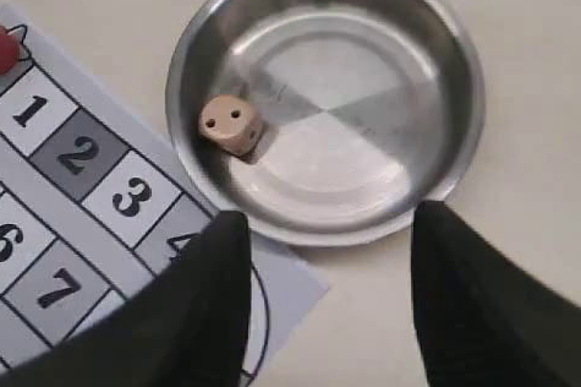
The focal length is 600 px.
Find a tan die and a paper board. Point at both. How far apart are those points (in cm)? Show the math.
Tan die: pixel (230, 123), depth ≈ 35.2 cm
Paper board: pixel (27, 207), depth ≈ 36.5 cm
Gap in the image plane ≈ 13.3 cm
Depth gap = 36.5 - 35.2 = 1.3 cm
Total distance = √(gap in the image plane² + depth gap²) = √(13.3² + 1.3²) = 13.4 cm
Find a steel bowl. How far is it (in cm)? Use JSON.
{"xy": [454, 146], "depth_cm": 34.5}
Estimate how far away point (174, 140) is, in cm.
33.5
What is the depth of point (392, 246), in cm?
35.1
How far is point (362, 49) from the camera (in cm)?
39.7
